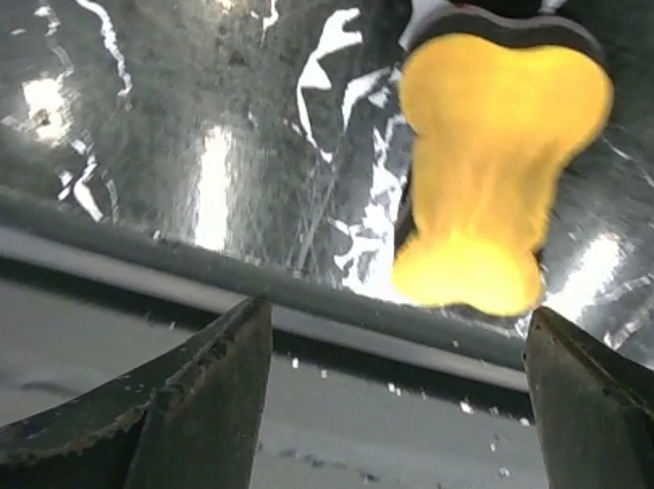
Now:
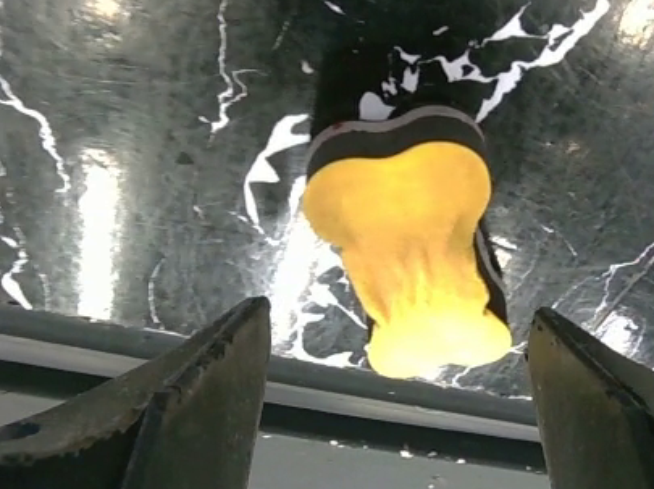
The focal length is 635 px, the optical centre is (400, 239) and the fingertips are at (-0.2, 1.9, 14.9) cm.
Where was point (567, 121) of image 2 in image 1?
[644, 20]
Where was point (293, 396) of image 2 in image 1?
[350, 334]
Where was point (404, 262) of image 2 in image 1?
[476, 175]
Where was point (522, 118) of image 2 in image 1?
[592, 16]
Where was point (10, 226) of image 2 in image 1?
[79, 130]
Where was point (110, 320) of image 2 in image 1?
[175, 236]
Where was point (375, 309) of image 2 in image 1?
[423, 214]
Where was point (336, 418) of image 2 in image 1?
[394, 365]
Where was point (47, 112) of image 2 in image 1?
[108, 6]
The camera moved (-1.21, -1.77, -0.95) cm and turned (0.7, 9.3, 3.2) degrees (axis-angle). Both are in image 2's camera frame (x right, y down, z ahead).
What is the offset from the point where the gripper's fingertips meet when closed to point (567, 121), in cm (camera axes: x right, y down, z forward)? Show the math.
In image 1: (644, 20)
Lens distortion: small
With the camera's turn undone = (644, 20) rotated by (-0.7, -9.3, -3.2) degrees = (520, 28)
Parallax in y = 28 − 121 = -93 px
Pixels from centre = 28 − 239 = -211 px
Depth = (focal length × move down − pixels from centre × move ahead) / parallax = (635 × (-1.77) − (-211) × (-0.95)) / (-93) = (-1123.95 − 200.45) / (-93) = -1324.4 / (-93) = 14.2 cm
Right of the camera = (x − centre x) × depth / focal length = (567 − 400) × 14.2 / 635 = 3.7 cm
Down from the camera = (y − centre y) × depth / focal length = (121 − 239) × 14.2 / 635 = -2.6 cm
Offset = (right, down, depth) − fingertips = (3.7, -2.6, 14.2) − (-0.2, 1.9, 14.9) = (3.9, -4.5, -0.7) cm
Between the fingers? no
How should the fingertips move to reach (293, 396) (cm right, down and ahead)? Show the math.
In image 1: (350, 334)
Lens distortion: small
With the camera's turn undone = (350, 334) rotated by (-0.7, -9.3, -3.2) degrees = (250, 350)
Parallax in y = 350 − 396 = -46 px
Pixels from centre = 350 − 239 = 111 px
Depth = (focal length × move down − pixels from centre × move ahead) / parallax = (635 × (-1.77) − 111 × (-0.95)) / (-46) = (-1123.95 − (-105.45)) / (-46) = -1018.5 / (-46) = 22.1 cm
Right of the camera = (x − centre x) × depth / focal length = (293 − 400) × 22.1 / 635 = -3.7 cm
Down from the camera = (y − centre y) × depth / focal length = (396 − 239) × 22.1 / 635 = 5.5 cm
Offset = (right, down, depth) − fingertips = (-3.7, 5.5, 22.1) − (-0.2, 1.9, 14.9) = (-3.5, 3.6, 7.2) cm
Between the fingers? no
